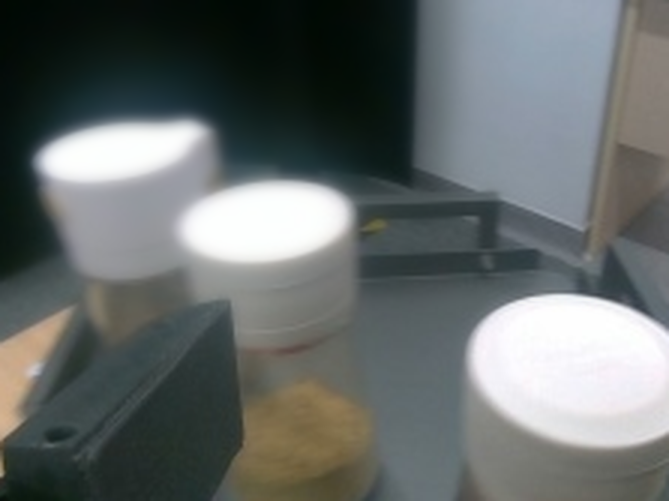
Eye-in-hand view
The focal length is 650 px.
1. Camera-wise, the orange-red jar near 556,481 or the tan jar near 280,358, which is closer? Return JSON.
{"result": "orange-red jar"}
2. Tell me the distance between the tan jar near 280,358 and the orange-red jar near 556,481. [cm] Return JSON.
{"result_cm": 11.1}
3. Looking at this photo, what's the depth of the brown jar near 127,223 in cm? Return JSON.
{"result_cm": 28.1}
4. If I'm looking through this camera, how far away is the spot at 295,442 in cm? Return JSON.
{"result_cm": 24.0}
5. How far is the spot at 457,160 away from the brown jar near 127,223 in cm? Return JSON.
{"result_cm": 175.6}
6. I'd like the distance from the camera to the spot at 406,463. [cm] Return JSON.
{"result_cm": 29.5}
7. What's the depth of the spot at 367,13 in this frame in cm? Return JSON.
{"result_cm": 175.7}
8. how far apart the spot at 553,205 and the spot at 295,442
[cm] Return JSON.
{"result_cm": 167.2}
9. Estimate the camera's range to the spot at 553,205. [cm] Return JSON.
{"result_cm": 177.6}
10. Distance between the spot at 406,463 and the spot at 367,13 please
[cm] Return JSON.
{"result_cm": 163.0}
